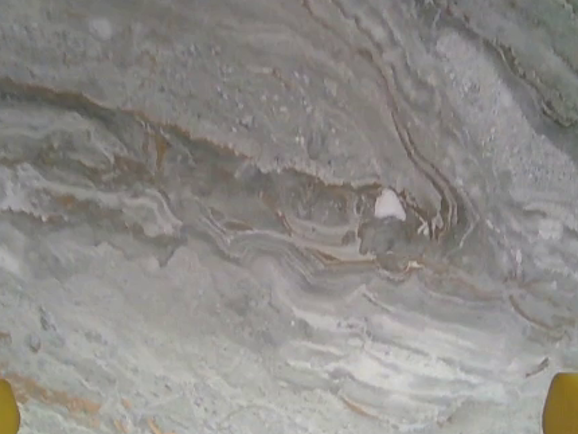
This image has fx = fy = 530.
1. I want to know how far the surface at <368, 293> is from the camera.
29.2 cm
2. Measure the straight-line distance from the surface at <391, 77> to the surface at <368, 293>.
13.0 cm
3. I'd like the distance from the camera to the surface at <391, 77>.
31.8 cm
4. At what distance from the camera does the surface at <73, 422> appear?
22.0 cm
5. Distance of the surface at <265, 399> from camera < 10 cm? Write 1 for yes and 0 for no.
0
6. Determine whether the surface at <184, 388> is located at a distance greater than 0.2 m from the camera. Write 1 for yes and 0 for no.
1
